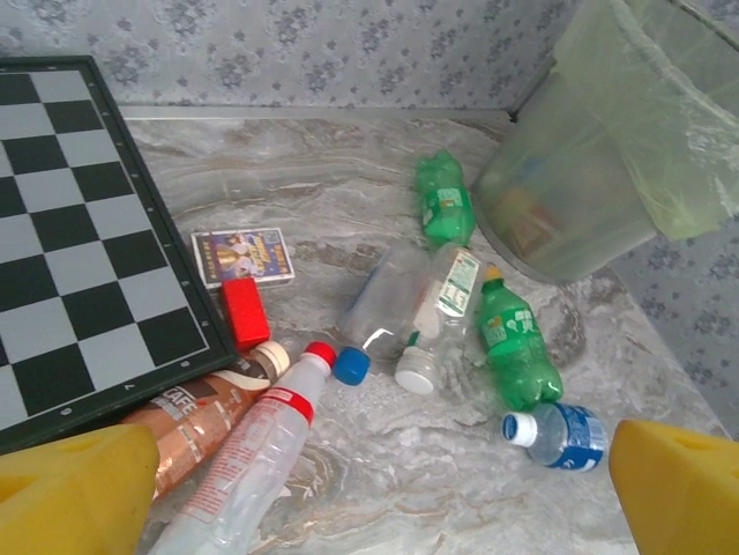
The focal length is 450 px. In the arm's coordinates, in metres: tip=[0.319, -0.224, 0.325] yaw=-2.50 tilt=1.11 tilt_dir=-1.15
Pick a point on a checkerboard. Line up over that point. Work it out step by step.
Checkerboard: pixel (109, 318)
Spot straight below the gripper: (226, 546)
Gap right in the picture: about -0.112 m
Gap up in the picture: about 0.145 m
Picture right, in the arm's axes = (cos(yaw), sin(yaw)) = (cos(-2.50), sin(-2.50)) = (-0.801, -0.598)
Picture up, in the arm's axes = (-sin(yaw), cos(yaw)) = (0.598, -0.801)
Move = gap right * picture right + gap up * picture up = -0.112 * (-0.801, -0.598) + 0.145 * (0.598, -0.801) = (0.176, -0.049) m
Goal = tip + move = (0.319, -0.224) + (0.176, -0.049) = (0.495, -0.273) m
Length of the move = sqrt(0.176^2 + (-0.049)^2) = 0.183 m
Lined up already (within 0.02 m)? 0.183 >= 0.02, so no
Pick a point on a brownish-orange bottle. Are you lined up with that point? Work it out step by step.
Brownish-orange bottle: pixel (191, 419)
Spot straight below the gripper: (226, 546)
Gap right in the picture: about -0.038 m
Gap up in the picture: about 0.075 m
Picture right, in the arm's axes = (cos(yaw), sin(yaw)) = (cos(-2.50), sin(-2.50)) = (-0.801, -0.598)
Picture up, in the arm's axes = (-sin(yaw), cos(yaw)) = (0.598, -0.801)
Move = gap right * picture right + gap up * picture up = -0.038 * (-0.801, -0.598) + 0.075 * (0.598, -0.801) = (0.075, -0.037) m
Goal = tip + move = (0.319, -0.224) + (0.075, -0.037) = (0.394, -0.261) m
Length of the move = sqrt(0.075^2 + (-0.037)^2) = 0.084 m
Lined up (within 0.02 m)? 0.084 >= 0.02, so no
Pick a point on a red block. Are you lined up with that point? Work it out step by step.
Red block: pixel (243, 301)
Spot straight below the gripper: (226, 546)
Gap right in the picture: about -0.017 m, ignoring height (the point only appears right of the landing spot because of the viewpoint)
Gap up in the picture: about 0.189 m
Picture right, in the arm's axes = (cos(yaw), sin(yaw)) = (cos(-2.50), sin(-2.50)) = (-0.801, -0.598)
Picture up, in the arm's axes = (-sin(yaw), cos(yaw)) = (0.598, -0.801)
Move = gap right * picture right + gap up * picture up = -0.017 * (-0.801, -0.598) + 0.189 * (0.598, -0.801) = (0.127, -0.141) m
Goal = tip + move = (0.319, -0.224) + (0.127, -0.141) = (0.446, -0.365) m
Length of the move = sqrt(0.127^2 + (-0.141)^2) = 0.190 m
Lined up (within 0.02 m)? 0.190 >= 0.02, so no
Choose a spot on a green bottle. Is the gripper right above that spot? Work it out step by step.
Green bottle: pixel (527, 378)
Spot straight below the gripper: (226, 546)
Gap right in the picture: about 0.269 m
Gap up in the picture: about 0.156 m
Picture right, in the arm's axes = (cos(yaw), sin(yaw)) = (cos(-2.50), sin(-2.50)) = (-0.801, -0.598)
Picture up, in the arm's axes = (-sin(yaw), cos(yaw)) = (0.598, -0.801)
Move = gap right * picture right + gap up * picture up = 0.269 * (-0.801, -0.598) + 0.156 * (0.598, -0.801) = (-0.122, -0.286) m
Goal = tip + move = (0.319, -0.224) + (-0.122, -0.286) = (0.197, -0.510) m
Length of the move = sqrt((-0.122)^2 + (-0.286)^2) = 0.311 m
Lined up (within 0.02 m)? 0.311 >= 0.02, so no
